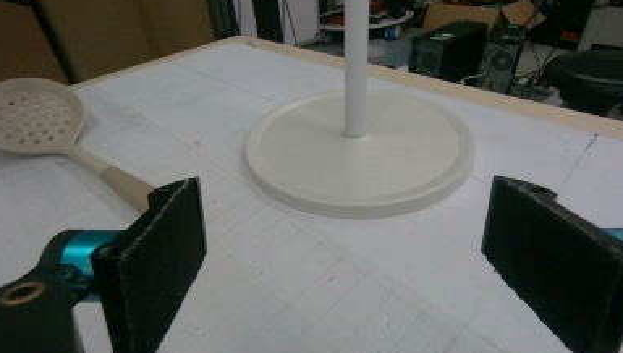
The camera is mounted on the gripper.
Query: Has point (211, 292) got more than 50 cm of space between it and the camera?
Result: no
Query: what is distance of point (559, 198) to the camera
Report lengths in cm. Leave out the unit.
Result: 25.5
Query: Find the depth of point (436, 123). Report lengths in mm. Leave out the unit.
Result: 334
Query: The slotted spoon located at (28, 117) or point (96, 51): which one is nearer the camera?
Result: slotted spoon located at (28, 117)
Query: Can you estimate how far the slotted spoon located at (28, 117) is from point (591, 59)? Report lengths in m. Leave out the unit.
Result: 1.300
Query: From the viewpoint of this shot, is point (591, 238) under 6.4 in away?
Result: yes
